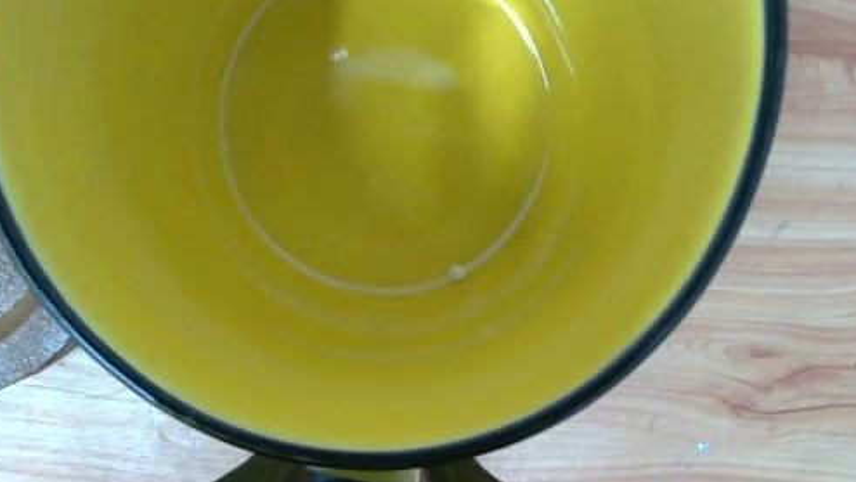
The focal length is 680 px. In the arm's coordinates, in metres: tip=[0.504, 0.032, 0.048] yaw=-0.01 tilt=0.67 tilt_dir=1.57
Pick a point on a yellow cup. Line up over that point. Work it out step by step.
Yellow cup: pixel (371, 193)
Spot straight below the gripper: (369, 429)
Gap right in the image ≈ 0.000 m
Gap up in the image ≈ 0.051 m
Image right, in the arm's axes = (cos(yaw), sin(yaw)) = (cos(-0.01), sin(-0.01)) = (1.000, -0.010)
Image up, in the arm's axes = (-sin(yaw), cos(yaw)) = (0.010, 1.000)
Move = gap right × image right + gap up × image up = 0.000 × (1.000, -0.010) + 0.051 × (0.010, 1.000) = (0.001, 0.051) m
Target = tip + move = (0.504, 0.032) + (0.001, 0.051) = (0.505, 0.083) m
Distance to move = √(0.001² + 0.051²) = 0.051 m
Lined up before the move (within 0.02 m)? 0.051 ≥ 0.02, so no
